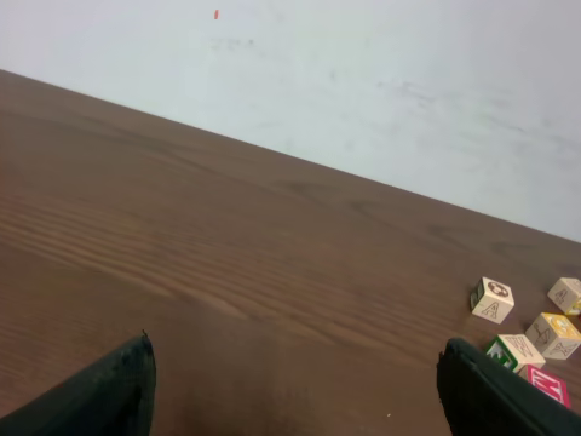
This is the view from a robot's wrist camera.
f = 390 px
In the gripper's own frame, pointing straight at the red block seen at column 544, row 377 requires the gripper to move down.
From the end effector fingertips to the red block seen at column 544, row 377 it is 29.7 cm.
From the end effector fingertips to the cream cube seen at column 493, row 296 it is 34.6 cm.
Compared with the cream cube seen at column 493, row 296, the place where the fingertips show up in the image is lower.
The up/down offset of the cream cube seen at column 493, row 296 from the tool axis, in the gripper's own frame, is 16.3 cm down.
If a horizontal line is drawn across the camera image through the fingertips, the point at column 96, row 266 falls above it.
